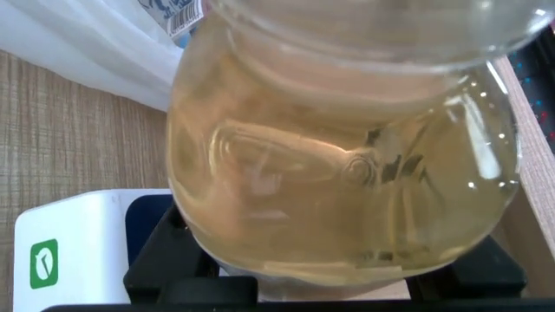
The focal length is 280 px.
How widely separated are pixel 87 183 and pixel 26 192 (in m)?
0.028

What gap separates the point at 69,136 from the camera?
6.31 inches

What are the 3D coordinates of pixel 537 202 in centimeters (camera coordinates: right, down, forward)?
(20.6, 3.8, 21.8)

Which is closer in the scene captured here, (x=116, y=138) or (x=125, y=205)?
(x=125, y=205)

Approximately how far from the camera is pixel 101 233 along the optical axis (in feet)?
0.352

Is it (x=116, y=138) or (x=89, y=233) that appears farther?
(x=116, y=138)

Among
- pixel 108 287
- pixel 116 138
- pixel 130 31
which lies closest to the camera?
pixel 108 287

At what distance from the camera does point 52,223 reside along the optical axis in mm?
114

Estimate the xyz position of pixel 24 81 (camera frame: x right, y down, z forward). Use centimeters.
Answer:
(-13.3, -3.9, 14.8)

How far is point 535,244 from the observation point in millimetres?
233

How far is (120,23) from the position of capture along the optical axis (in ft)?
0.411

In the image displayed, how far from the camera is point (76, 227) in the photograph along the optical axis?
4.31 inches

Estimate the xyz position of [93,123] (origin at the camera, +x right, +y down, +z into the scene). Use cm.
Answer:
(-11.4, -1.9, 17.5)

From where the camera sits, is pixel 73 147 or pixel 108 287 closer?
pixel 108 287

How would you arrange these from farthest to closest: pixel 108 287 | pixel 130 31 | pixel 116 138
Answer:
1. pixel 116 138
2. pixel 130 31
3. pixel 108 287

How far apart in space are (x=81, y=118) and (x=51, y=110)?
0.052 feet

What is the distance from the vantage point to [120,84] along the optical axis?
16.6 centimetres

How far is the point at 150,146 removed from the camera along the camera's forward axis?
0.687 feet

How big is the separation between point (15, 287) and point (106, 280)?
0.146 feet

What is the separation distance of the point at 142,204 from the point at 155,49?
0.076 metres

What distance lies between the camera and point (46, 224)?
0.376 feet

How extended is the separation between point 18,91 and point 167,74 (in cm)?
7.5

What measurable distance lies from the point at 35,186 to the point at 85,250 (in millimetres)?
60
